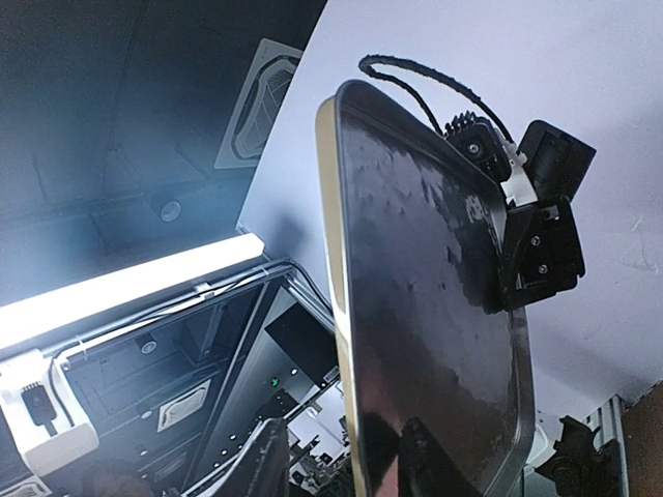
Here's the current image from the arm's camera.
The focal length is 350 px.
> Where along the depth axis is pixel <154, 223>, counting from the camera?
93.4 in
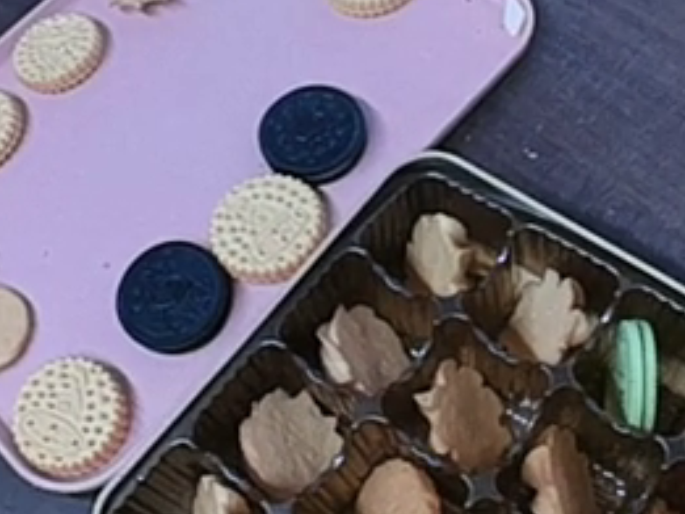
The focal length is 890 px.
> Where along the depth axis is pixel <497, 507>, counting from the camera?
10.1 in
